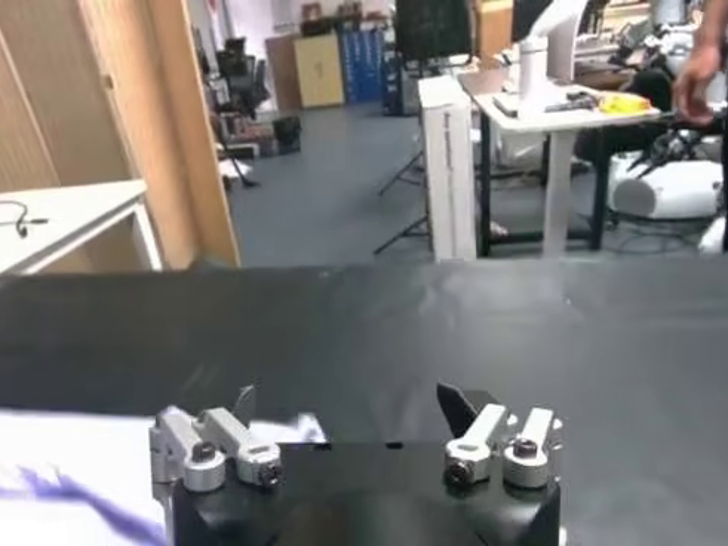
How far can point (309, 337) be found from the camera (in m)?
0.513

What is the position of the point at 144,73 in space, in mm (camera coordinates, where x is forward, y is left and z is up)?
(2119, 984, 893)

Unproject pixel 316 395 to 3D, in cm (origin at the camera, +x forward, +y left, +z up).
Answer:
(43.0, 4.3, -10.8)

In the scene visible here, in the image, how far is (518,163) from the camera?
360.0cm

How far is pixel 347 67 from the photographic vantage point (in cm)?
659.4

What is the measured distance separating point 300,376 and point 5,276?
2.046 feet

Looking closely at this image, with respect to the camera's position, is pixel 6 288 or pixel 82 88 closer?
pixel 6 288

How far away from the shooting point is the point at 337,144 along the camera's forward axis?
5142mm

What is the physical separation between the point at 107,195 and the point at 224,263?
1213mm

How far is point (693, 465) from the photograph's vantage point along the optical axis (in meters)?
0.334

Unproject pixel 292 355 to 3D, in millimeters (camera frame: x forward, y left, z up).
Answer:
(488, 73, -83)

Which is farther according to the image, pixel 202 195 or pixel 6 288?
pixel 202 195

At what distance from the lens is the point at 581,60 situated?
2.766 m

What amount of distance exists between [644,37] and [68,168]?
110.20 inches

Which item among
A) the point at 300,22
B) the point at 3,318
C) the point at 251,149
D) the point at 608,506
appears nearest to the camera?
the point at 608,506

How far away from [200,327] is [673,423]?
0.457 m

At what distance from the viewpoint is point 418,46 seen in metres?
2.058

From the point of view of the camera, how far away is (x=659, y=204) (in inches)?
96.60

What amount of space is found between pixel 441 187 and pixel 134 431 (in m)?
1.041

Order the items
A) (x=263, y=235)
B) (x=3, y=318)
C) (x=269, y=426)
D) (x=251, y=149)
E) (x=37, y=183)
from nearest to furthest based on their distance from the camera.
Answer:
1. (x=269, y=426)
2. (x=3, y=318)
3. (x=37, y=183)
4. (x=263, y=235)
5. (x=251, y=149)

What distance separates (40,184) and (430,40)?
188.5 cm

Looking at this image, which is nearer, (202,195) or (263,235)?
(202,195)

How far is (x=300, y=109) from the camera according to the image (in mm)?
6765
